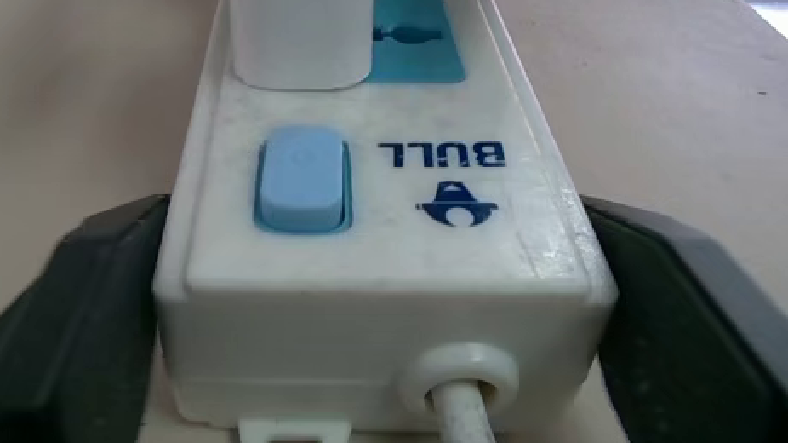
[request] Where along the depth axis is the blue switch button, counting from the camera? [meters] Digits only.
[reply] 0.092
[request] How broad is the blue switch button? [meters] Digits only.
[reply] 0.012
